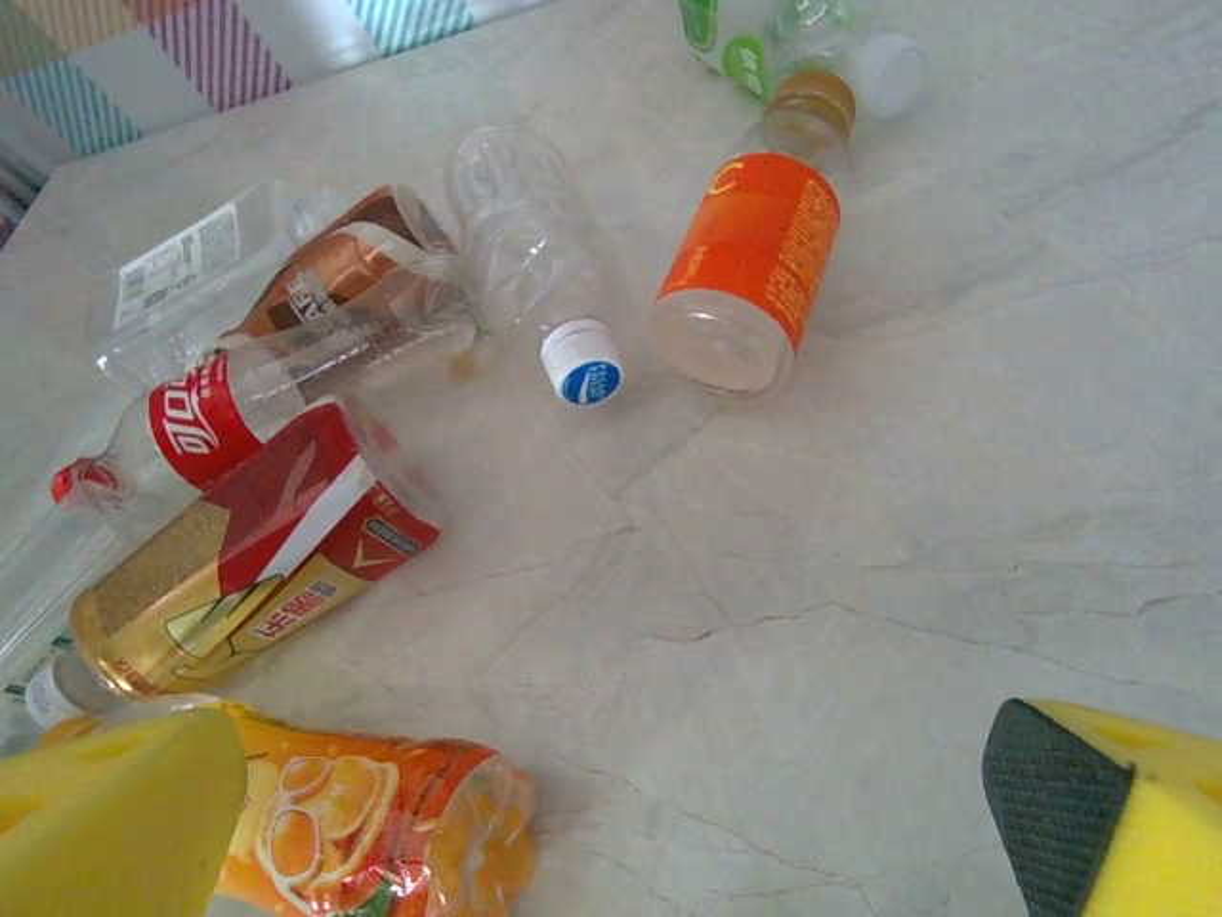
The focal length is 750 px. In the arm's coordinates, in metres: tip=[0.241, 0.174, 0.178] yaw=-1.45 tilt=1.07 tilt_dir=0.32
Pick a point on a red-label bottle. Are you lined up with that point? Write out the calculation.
Red-label bottle: pixel (201, 425)
Spot straight below the gripper: (798, 862)
Error right in the image: about -0.239 m
Error up in the image: about 0.181 m
Image right, in the arm's axes = (cos(yaw), sin(yaw)) = (cos(-1.45), sin(-1.45)) = (0.121, -0.993)
Image up, in the arm's axes = (-sin(yaw), cos(yaw)) = (0.993, 0.121)
Move = error right * image right + error up * image up = -0.239 * (0.121, -0.993) + 0.181 * (0.993, 0.121) = (0.151, 0.259) m
New position = tip + move = (0.241, 0.174) + (0.151, 0.259) = (0.392, 0.433) m
Distance to move = sqrt(0.151^2 + 0.259^2) = 0.300 m
Lined up (within 0.02 m)? 0.300 >= 0.02, so no
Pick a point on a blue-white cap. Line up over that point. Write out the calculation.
Blue-white cap: pixel (583, 363)
Spot straight below the gripper: (798, 862)
Error right in the image: about -0.054 m
Error up in the image: about 0.172 m
Image right, in the arm's axes = (cos(yaw), sin(yaw)) = (cos(-1.45), sin(-1.45)) = (0.121, -0.993)
Image up, in the arm's axes = (-sin(yaw), cos(yaw)) = (0.993, 0.121)
Move = error right * image right + error up * image up = -0.054 * (0.121, -0.993) + 0.172 * (0.993, 0.121) = (0.164, 0.074) m
New position = tip + move = (0.241, 0.174) + (0.164, 0.074) = (0.405, 0.248) m
Distance to move = sqrt(0.164^2 + 0.074^2) = 0.180 m
Already lined up (within 0.02 m)? 0.180 >= 0.02, so no
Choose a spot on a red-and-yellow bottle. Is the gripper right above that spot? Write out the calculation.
Red-and-yellow bottle: pixel (249, 574)
Spot straight below the gripper: (798, 862)
Error right in the image: about -0.186 m
Error up in the image: about 0.098 m
Image right, in the arm's axes = (cos(yaw), sin(yaw)) = (cos(-1.45), sin(-1.45)) = (0.121, -0.993)
Image up, in the arm's axes = (-sin(yaw), cos(yaw)) = (0.993, 0.121)
Move = error right * image right + error up * image up = -0.186 * (0.121, -0.993) + 0.098 * (0.993, 0.121) = (0.075, 0.197) m
New position = tip + move = (0.241, 0.174) + (0.075, 0.197) = (0.316, 0.371) m
Distance to move = sqrt(0.075^2 + 0.197^2) = 0.211 m
Lined up (within 0.02 m)? 0.211 >= 0.02, so no
